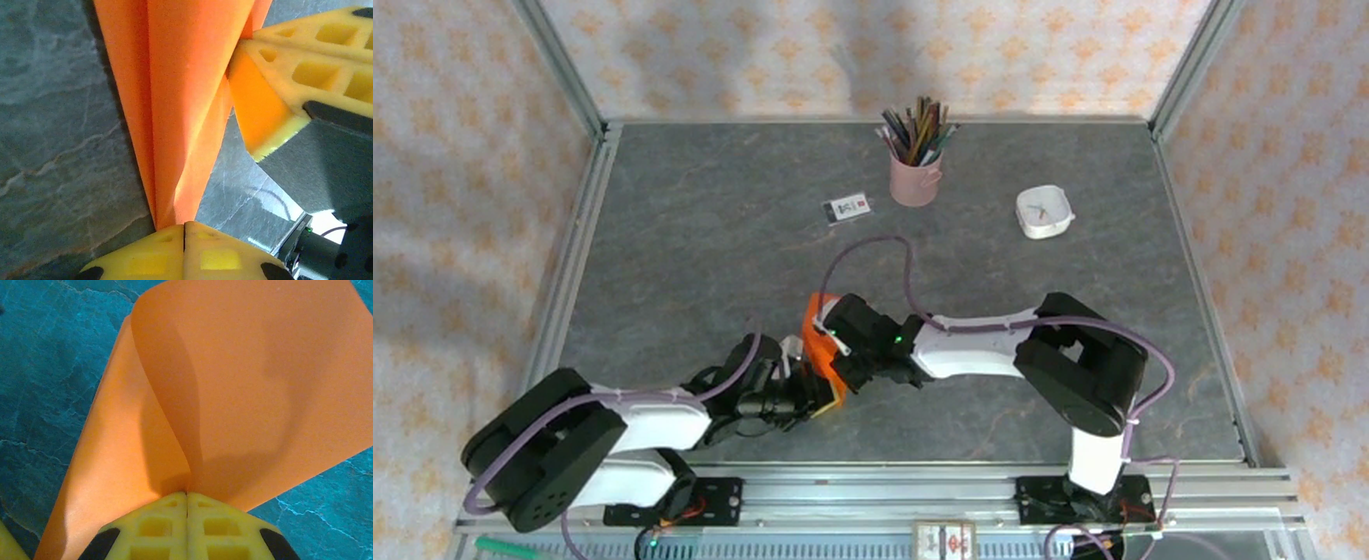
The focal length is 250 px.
* **distance camera to the orange paper located at <182, 96> (metres):** 0.06
* **pixel <241, 224>/pixel <163, 97> closer to camera:** pixel <163, 97>
* **camera depth of pixel <124, 214> (metres):** 0.07
* **pixel <124, 202> depth estimate (metres):** 0.07
